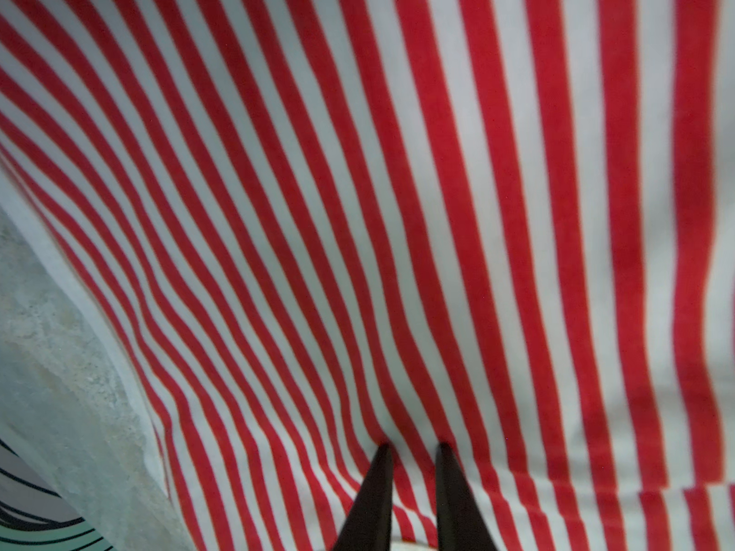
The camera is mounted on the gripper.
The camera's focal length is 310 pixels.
The striped cloth at [450, 239]: how do the jaws need to move on all three axes to get there? Give it in centimeters. Count right and down and forward as positive.
(+1.0, -6.5, +0.4)
